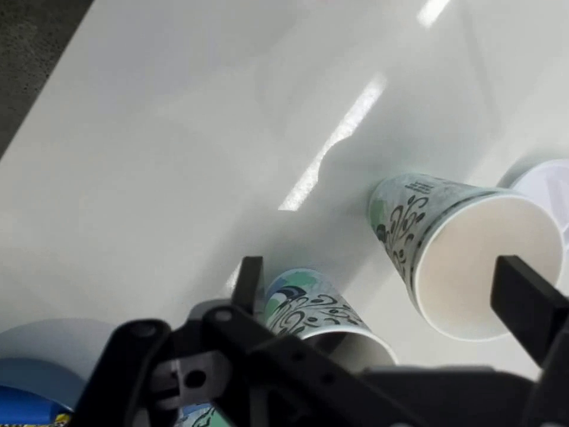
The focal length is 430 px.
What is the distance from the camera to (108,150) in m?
0.30

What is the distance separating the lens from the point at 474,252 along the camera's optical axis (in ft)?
0.78

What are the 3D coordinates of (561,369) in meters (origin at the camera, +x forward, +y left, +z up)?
(0.085, -0.055, -0.031)

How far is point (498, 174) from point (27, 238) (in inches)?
14.22

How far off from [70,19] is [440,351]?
107.7 centimetres

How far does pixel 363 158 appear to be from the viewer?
12.94 inches

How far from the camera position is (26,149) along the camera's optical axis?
11.73 inches

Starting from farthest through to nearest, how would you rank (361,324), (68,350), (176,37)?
1. (68,350)
2. (176,37)
3. (361,324)

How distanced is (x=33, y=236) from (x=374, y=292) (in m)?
0.27

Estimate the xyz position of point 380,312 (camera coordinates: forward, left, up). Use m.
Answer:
(0.374, -0.084, -0.086)

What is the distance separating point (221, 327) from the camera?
11.0 cm

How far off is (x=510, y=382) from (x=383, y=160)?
25.4 centimetres

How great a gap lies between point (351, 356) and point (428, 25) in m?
0.24

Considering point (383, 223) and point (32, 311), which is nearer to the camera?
point (383, 223)

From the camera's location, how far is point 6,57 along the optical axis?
1.04 m

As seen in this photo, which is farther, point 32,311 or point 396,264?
point 32,311

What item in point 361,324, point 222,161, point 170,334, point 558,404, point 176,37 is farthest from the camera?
point 222,161

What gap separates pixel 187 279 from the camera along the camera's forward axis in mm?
340

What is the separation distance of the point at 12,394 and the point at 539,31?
464 millimetres

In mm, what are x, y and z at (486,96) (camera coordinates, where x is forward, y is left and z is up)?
(326, -153, 89)

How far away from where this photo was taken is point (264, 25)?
292 mm

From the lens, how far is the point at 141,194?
1.037 ft

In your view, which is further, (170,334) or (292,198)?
(292,198)
